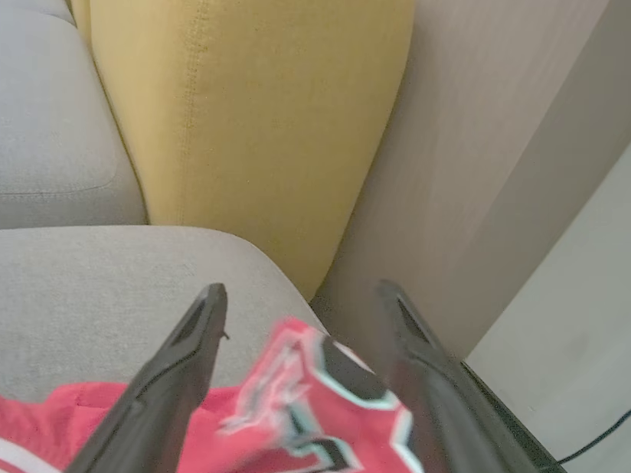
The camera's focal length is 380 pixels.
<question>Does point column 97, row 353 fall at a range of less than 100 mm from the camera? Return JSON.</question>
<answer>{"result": false}</answer>
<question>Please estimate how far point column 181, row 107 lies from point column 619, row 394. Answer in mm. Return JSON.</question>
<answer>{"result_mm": 730}</answer>
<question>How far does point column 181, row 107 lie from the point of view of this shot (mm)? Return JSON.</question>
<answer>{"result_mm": 433}</answer>
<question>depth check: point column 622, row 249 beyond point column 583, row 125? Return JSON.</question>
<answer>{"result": true}</answer>
